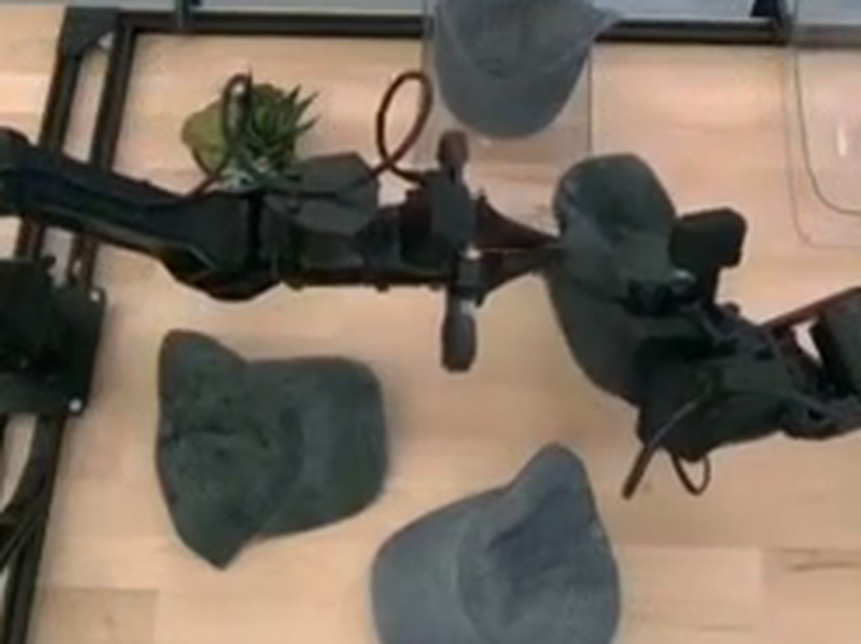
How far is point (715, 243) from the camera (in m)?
0.81
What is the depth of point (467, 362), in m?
0.81
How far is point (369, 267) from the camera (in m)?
0.83
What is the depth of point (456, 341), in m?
0.81
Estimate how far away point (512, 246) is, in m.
0.88
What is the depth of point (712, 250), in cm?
80.7
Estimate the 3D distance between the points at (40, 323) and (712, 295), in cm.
55.1
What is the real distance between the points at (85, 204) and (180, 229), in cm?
7.1
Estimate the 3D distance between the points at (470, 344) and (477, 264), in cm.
6.6
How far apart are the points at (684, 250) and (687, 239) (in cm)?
0.8
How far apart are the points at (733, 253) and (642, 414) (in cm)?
13.6
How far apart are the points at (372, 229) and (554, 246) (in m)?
0.14
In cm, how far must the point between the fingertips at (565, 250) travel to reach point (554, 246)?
0.9
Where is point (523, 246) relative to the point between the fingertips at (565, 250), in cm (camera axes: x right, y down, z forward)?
-3.3, -0.3, 0.4
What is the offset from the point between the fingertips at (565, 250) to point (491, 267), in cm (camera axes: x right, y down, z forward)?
-5.7, 1.2, -4.2
